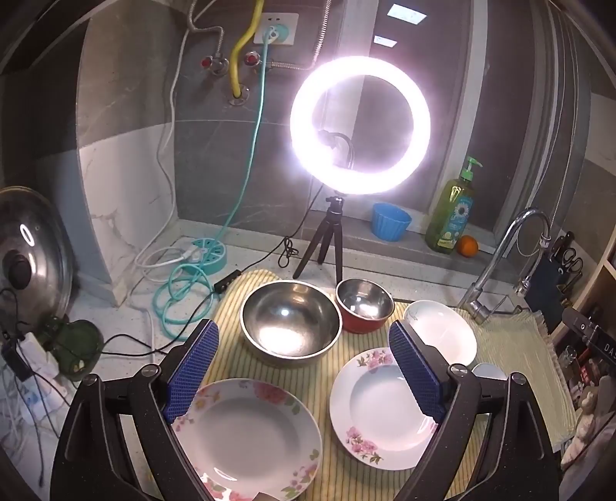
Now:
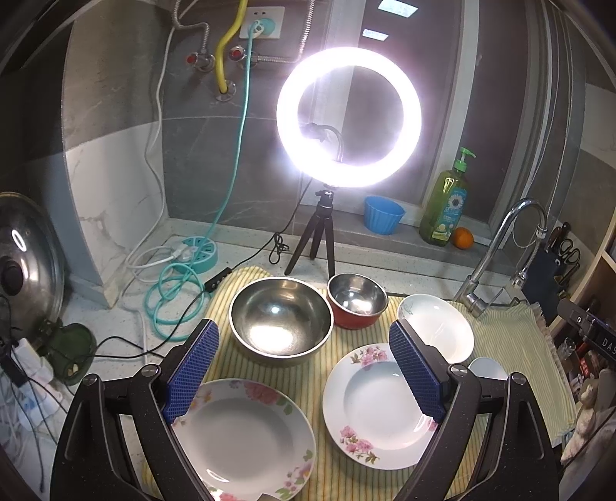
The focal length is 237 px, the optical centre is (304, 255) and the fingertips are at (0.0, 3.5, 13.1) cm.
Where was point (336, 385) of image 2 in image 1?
[342, 387]
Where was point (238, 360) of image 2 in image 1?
[247, 360]
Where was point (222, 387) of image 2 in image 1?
[231, 386]
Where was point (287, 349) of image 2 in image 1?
[296, 351]
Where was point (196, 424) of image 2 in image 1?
[204, 422]
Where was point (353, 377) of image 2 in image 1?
[359, 379]
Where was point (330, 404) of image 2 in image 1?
[336, 405]
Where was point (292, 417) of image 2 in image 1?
[299, 417]
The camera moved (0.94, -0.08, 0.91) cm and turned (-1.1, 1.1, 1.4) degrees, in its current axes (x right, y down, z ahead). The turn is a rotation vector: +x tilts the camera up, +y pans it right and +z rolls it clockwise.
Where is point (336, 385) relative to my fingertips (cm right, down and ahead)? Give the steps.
Same point in image 1: (342, 387)
Lens distortion: too large to triangulate
Estimated depth ≈ 28.6 cm
Right of the camera ≈ 4.3 cm
Down from the camera ≈ 17.6 cm
From the fingertips = (right, down, depth) - fingertips = (4.3, 17.6, 28.6) - (0.0, 3.5, 13.1) = (4.3, 14.1, 15.5) cm
Would the fingertips close on that exact spot? no
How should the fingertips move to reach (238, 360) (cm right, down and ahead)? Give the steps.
Same point in image 1: (247, 360)
Lens distortion: too large to triangulate
Estimated depth ≈ 32.0 cm
Right of the camera ≈ -9.8 cm
Down from the camera ≈ 15.5 cm
From the fingertips = (right, down, depth) - fingertips = (-9.8, 15.5, 32.0) - (0.0, 3.5, 13.1) = (-9.8, 12.0, 18.9) cm
Would the fingertips close on that exact spot? no
